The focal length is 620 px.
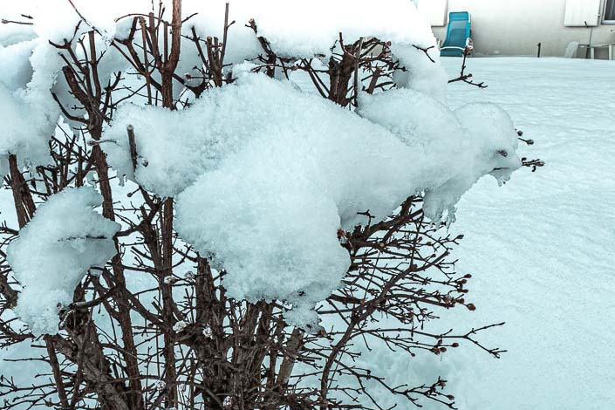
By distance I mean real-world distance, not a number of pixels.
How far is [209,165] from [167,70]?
14.8 inches

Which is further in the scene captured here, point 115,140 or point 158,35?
point 158,35

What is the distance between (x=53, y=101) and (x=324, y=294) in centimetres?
110

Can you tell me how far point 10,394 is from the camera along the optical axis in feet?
10.8

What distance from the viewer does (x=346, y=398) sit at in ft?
11.3

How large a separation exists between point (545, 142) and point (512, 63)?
5402mm

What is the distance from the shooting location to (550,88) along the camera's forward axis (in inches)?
308

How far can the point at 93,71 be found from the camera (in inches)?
70.3

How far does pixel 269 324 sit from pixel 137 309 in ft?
1.60

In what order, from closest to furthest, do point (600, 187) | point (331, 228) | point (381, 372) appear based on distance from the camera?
point (331, 228) < point (381, 372) < point (600, 187)

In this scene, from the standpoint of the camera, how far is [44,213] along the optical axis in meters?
1.74

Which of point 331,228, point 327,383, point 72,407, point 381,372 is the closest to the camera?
point 331,228

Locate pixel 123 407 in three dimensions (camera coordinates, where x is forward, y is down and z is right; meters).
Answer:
(2.16, 0.73, -0.67)

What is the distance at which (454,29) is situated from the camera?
1366 cm

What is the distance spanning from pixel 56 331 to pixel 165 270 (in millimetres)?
368

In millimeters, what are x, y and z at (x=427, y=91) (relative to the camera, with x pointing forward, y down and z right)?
(2058, -365, 384)

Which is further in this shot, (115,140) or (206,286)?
(206,286)

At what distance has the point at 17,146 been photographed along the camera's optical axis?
1.78 m

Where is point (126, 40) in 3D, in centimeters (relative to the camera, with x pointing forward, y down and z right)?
(170, -45, -50)

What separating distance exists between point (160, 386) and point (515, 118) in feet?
17.3

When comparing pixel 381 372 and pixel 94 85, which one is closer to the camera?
pixel 94 85

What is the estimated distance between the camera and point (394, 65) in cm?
208

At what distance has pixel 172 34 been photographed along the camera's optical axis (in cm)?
175
